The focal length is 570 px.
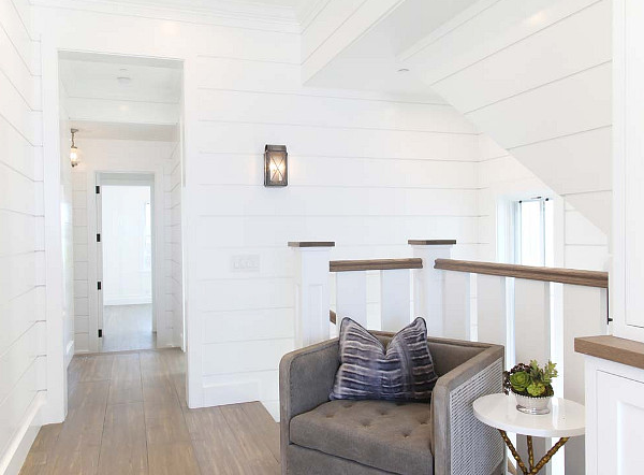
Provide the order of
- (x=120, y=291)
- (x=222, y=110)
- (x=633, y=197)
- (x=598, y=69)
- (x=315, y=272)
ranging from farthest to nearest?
1. (x=120, y=291)
2. (x=222, y=110)
3. (x=315, y=272)
4. (x=598, y=69)
5. (x=633, y=197)

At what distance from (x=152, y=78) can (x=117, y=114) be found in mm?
695

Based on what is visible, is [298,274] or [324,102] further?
[324,102]

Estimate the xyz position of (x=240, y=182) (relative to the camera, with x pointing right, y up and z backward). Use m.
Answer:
(-0.60, 0.41, -4.24)

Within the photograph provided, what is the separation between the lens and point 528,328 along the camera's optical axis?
8.73ft

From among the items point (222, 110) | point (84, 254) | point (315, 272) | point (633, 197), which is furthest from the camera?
point (84, 254)

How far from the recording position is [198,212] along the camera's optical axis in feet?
13.6

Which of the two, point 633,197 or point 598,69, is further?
point 598,69

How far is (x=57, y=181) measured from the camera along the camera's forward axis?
3.91 metres

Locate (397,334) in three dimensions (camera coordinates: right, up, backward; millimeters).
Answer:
(370, -474, -2772)

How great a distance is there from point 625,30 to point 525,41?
136 cm

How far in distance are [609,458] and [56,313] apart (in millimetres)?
3571

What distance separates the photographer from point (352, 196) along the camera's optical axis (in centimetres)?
457

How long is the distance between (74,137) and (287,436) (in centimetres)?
525

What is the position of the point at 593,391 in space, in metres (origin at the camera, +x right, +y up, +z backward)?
(0.66, -0.37, -1.37)

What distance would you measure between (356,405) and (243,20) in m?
2.98

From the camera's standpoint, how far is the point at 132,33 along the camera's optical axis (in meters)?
4.04

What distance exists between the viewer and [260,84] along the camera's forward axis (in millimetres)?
4306

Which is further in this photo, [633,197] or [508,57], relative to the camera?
[508,57]

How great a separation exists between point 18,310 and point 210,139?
5.62ft

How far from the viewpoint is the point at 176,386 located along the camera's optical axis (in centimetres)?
481

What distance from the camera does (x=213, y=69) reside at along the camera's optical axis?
4.19 meters

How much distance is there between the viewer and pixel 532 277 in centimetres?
258
